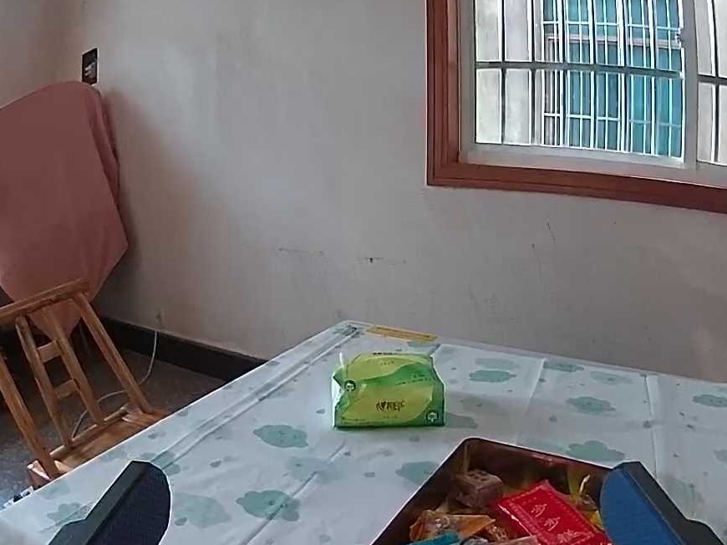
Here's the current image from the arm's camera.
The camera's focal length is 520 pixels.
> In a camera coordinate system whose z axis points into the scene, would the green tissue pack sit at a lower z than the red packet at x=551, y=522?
no
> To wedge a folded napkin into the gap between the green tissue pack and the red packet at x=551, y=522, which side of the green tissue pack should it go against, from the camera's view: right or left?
right
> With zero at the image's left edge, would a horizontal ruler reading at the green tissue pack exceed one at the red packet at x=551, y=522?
no
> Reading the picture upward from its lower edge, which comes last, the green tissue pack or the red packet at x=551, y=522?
the green tissue pack
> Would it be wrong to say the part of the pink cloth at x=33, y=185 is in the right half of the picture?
yes
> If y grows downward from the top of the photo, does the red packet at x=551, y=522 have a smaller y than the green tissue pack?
no
